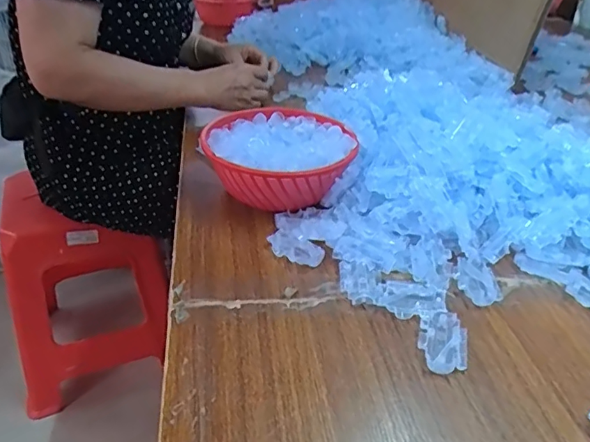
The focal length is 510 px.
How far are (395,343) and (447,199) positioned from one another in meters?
0.20

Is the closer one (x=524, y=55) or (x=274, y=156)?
(x=274, y=156)

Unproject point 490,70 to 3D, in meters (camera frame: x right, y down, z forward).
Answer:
(0.397, -0.306, 1.036)

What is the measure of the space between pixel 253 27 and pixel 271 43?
0.15 m

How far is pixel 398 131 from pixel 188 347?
411 mm

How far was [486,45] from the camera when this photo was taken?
109.9 centimetres

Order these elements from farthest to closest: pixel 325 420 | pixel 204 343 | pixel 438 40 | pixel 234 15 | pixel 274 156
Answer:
pixel 234 15
pixel 438 40
pixel 274 156
pixel 204 343
pixel 325 420

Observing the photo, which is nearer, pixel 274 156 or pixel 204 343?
pixel 204 343

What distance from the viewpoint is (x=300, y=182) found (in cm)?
61.3

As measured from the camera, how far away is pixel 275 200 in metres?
0.65

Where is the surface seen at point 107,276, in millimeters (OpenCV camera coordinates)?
(-520, 153, 1411)

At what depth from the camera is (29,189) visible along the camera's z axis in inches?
42.95

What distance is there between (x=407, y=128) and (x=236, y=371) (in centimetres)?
41.1

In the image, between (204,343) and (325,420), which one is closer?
(325,420)

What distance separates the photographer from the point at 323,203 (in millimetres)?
659

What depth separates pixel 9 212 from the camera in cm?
107.8

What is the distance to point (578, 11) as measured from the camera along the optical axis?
161.1 centimetres

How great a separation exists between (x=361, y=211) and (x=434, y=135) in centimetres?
15.6

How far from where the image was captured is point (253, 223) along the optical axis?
64.7cm

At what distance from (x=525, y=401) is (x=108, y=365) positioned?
3.194ft

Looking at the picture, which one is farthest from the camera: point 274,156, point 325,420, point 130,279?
point 130,279

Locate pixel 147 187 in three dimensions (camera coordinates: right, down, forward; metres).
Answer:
(-0.275, -0.063, 0.956)

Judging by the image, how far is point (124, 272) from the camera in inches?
55.86
